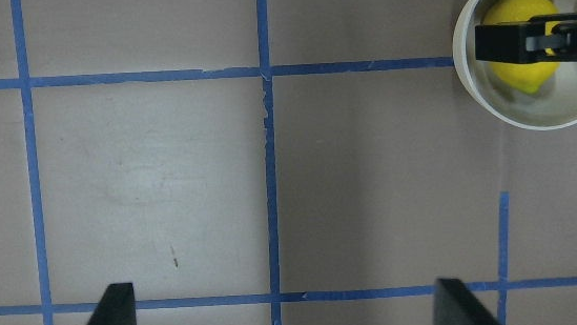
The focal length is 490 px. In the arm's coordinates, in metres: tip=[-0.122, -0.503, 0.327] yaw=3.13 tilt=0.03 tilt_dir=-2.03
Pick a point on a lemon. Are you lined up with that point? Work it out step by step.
Lemon: at (517, 5)
Spot straight below the gripper: (253, 145)
Error right in the picture ≈ 0.235 m
Error up in the picture ≈ 0.126 m
Picture right, in the arm's axes = (cos(yaw), sin(yaw)) = (cos(3.13), sin(3.13)) = (-1.000, 0.012)
Picture up, in the arm's axes = (-sin(yaw), cos(yaw)) = (-0.012, -1.000)
Move = error right · picture right + error up · picture up = 0.235 · (-1.000, 0.012) + 0.126 · (-0.012, -1.000) = (-0.237, -0.123) m
New position = tip + move = (-0.122, -0.503) + (-0.237, -0.123) = (-0.359, -0.626) m
Distance to move = √((-0.237)² + (-0.123)²) = 0.267 m
Lined up (within 0.02 m)? 0.267 ≥ 0.02, so no
